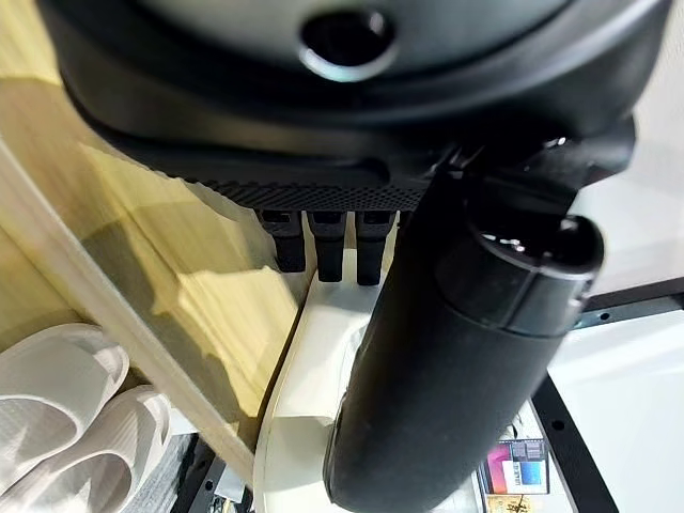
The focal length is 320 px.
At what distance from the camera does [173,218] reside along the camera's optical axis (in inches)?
4.22

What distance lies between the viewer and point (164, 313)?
0.328 ft

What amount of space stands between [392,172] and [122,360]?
41.9cm

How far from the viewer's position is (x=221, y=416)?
11.8 centimetres

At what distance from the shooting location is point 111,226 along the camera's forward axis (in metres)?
0.090

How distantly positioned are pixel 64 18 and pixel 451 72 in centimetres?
4.7

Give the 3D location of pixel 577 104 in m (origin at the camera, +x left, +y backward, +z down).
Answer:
(-0.029, -0.043, -0.022)

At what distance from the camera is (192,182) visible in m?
0.062

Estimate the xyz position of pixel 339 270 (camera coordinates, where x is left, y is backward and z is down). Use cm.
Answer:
(1.0, -17.2, 0.0)

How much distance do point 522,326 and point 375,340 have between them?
0.028 metres

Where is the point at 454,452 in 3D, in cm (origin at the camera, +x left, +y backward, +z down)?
(-2.1, -7.0, 4.0)

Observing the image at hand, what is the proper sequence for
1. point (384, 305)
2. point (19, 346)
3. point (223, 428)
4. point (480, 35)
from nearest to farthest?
1. point (480, 35)
2. point (384, 305)
3. point (223, 428)
4. point (19, 346)

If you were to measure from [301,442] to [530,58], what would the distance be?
0.445 ft

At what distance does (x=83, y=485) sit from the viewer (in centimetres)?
29.1

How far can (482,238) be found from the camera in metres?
0.048

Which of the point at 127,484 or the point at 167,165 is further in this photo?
the point at 127,484

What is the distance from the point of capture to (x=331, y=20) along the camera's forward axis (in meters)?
0.038

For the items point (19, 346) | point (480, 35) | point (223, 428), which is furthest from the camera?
point (19, 346)

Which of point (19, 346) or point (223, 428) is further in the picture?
point (19, 346)

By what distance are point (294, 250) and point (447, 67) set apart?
0.121 meters

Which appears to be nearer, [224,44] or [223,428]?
[224,44]

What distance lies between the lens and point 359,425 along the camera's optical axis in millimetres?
76
